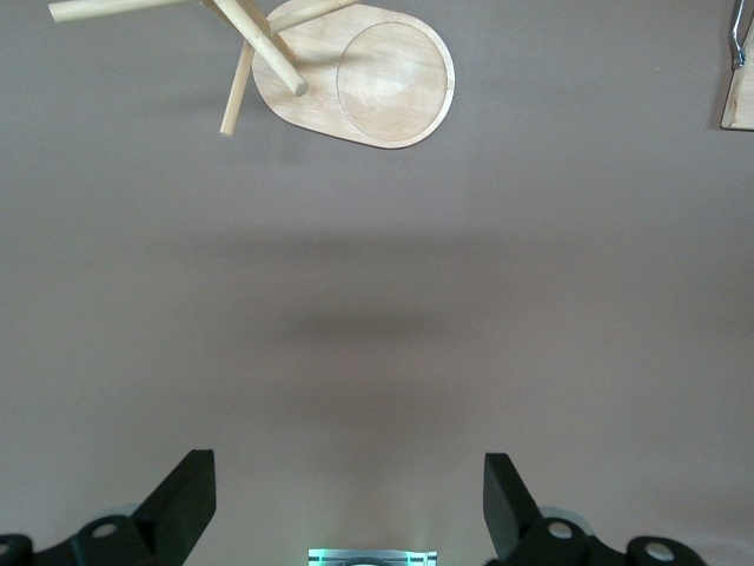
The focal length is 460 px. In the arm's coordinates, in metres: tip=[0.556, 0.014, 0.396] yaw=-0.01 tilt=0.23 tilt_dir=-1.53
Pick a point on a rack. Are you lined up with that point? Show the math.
Rack: pixel (377, 83)
Going straight down, the gripper lands at: (367, 233)
Error right in the picture ≈ 0.016 m
Error up in the picture ≈ 0.164 m
Picture right, in the arm's axes = (cos(yaw), sin(yaw)) = (cos(-0.01), sin(-0.01)) = (1.000, -0.010)
Picture up, in the arm's axes = (-sin(yaw), cos(yaw)) = (0.010, 1.000)
Move = error right · picture right + error up · picture up = 0.016 · (1.000, -0.010) + 0.164 · (0.010, 1.000) = (0.018, 0.164) m
Goal = tip + move = (0.556, 0.014) + (0.018, 0.164) = (0.574, 0.178) m
Distance to move = √(0.018² + 0.164²) = 0.165 m
Lined up (within 0.02 m)? 0.165 ≥ 0.02, so no
